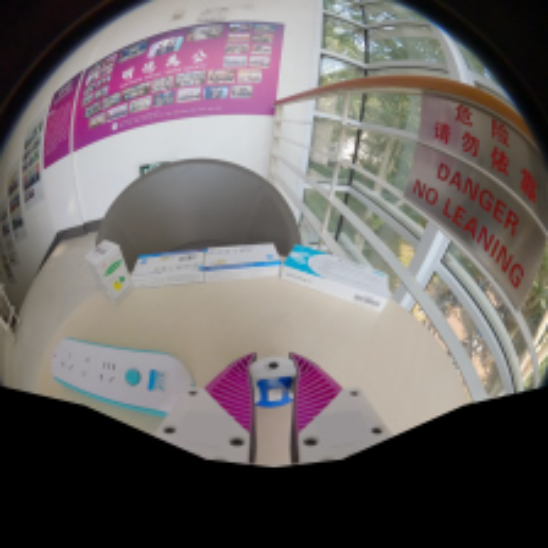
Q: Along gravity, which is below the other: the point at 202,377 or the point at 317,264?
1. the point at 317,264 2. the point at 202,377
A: 2.
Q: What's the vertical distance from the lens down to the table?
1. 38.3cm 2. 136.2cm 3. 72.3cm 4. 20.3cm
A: 4.
